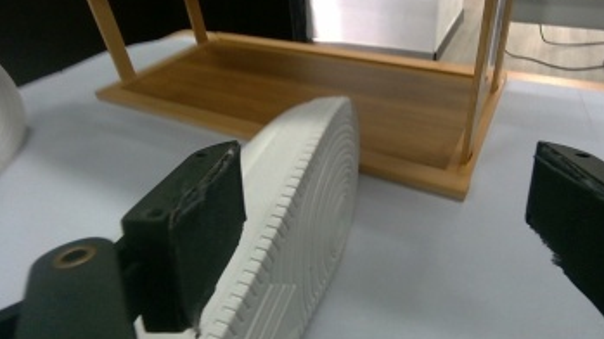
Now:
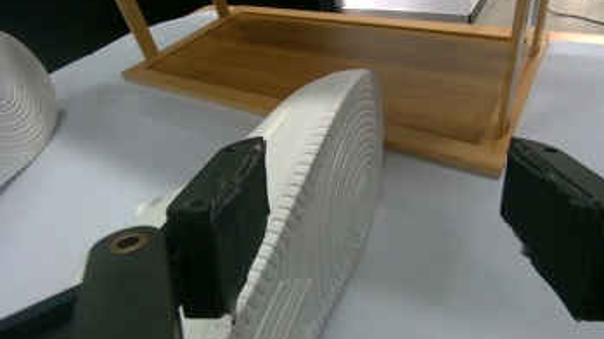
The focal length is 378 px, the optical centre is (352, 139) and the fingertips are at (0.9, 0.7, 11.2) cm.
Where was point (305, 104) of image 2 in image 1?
[293, 125]
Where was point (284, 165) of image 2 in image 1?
[276, 178]
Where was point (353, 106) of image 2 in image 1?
[336, 129]
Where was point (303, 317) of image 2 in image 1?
[287, 323]
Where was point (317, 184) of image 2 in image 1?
[305, 196]
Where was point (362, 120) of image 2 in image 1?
[343, 142]
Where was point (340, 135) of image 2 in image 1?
[324, 154]
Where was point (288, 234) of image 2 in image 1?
[279, 240]
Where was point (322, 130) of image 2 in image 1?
[310, 148]
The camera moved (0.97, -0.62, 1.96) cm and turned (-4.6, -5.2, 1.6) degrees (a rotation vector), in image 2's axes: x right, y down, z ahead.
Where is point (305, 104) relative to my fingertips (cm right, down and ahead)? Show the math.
Same point in image 1: (293, 125)
Lens distortion: small
Without the rotation = (293, 125) rotated by (4.6, 5.2, -1.6) degrees = (327, 96)
Shift in x = 327 − 305 = 22 px
Pixels from centre = 327 − 352 = -25 px
Depth = (focal length × move right − pixels from centre × move ahead) ÷ shift = (378 × 0.97 − (-25) × 1.96) ÷ 22 = (366.66 − (-49)) ÷ 22 = 415.66 ÷ 22 = 18.9 cm
Right of the camera = (x − centre x) × depth ÷ focal length = (305 − 352) × 18.9 ÷ 378 = -2.4 cm
Down from the camera = (y − centre y) × depth ÷ focal length = (104 − 139) × 18.9 ÷ 378 = -1.8 cm
From the fingertips = (right, down, depth) − fingertips = (-2.4, -1.8, 18.9) − (0.9, 0.7, 11.2) = (-3.3, -2.5, 7.7) cm
Would closing now pinch that exact spot? no
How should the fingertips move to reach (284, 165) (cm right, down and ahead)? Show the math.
Same point in image 1: (276, 178)
Lens distortion: small
Without the rotation = (276, 178) rotated by (4.6, 5.2, -1.6) degrees = (312, 149)
Shift in x = 312 − 284 = 28 px
Pixels from centre = 312 − 352 = -40 px
Depth = (focal length × move right − pixels from centre × move ahead) ÷ shift = (378 × 0.97 − (-40) × 1.96) ÷ 28 = (366.66 − (-78.4)) ÷ 28 = 445.06 ÷ 28 = 15.9 cm
Right of the camera = (x − centre x) × depth ÷ focal length = (284 − 352) × 15.9 ÷ 378 = -2.9 cm
Down from the camera = (y − centre y) × depth ÷ focal length = (165 − 139) × 15.9 ÷ 378 = 1.1 cm
From the fingertips = (right, down, depth) − fingertips = (-2.9, 1.1, 15.9) − (0.9, 0.7, 11.2) = (-3.8, 0.4, 4.7) cm
Would closing now pinch that exact spot? no
